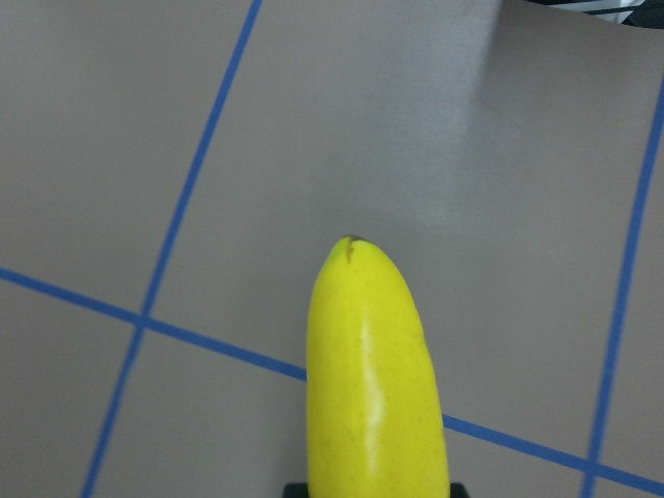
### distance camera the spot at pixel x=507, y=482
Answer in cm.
39.3

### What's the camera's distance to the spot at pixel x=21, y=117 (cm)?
49.9

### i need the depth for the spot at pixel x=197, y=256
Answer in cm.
45.5

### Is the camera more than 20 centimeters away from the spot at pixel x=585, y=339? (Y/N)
Y

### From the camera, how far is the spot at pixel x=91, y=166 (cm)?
48.3

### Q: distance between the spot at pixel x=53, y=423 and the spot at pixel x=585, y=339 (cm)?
48.4

